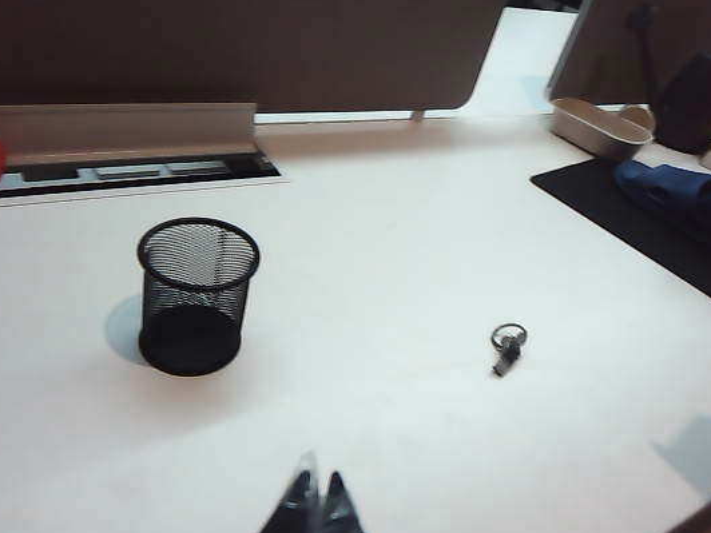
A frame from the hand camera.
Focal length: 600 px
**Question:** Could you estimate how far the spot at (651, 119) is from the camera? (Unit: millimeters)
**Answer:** 1141 mm, roughly.

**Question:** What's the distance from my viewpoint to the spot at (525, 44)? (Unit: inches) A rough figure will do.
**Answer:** The depth is 64 in.

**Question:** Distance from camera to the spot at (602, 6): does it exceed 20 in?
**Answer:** Yes

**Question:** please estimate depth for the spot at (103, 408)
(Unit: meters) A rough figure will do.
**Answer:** I'd estimate 0.46 m.

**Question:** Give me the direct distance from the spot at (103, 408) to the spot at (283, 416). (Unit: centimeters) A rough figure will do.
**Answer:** My estimate is 13 cm.

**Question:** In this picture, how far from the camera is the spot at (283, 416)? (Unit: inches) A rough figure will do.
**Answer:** 19 in from the camera.

